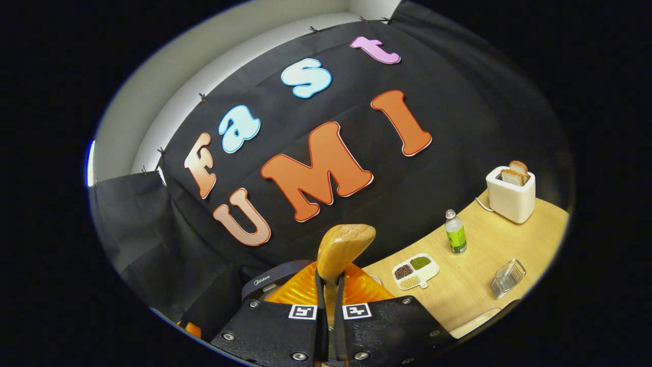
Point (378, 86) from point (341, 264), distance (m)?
about 0.71 m
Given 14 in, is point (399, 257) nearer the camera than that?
nope
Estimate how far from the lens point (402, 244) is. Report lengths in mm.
about 638 mm
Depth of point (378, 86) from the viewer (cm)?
about 52 cm
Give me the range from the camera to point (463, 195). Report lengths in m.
about 0.56 m
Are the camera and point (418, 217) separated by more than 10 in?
yep
